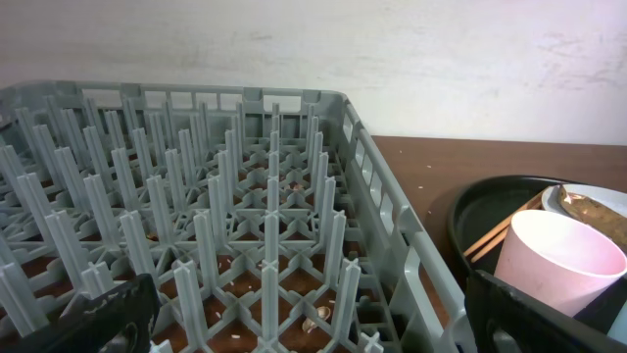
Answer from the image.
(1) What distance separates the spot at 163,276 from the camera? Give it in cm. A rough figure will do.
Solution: 28 cm
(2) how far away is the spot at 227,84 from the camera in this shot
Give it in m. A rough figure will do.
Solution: 0.57 m
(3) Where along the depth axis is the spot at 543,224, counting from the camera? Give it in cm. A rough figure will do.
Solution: 28 cm
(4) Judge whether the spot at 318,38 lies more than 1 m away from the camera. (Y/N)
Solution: N
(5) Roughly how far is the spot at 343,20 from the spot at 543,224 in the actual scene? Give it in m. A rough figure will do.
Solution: 0.42 m
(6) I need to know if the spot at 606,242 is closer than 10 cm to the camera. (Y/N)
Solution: N
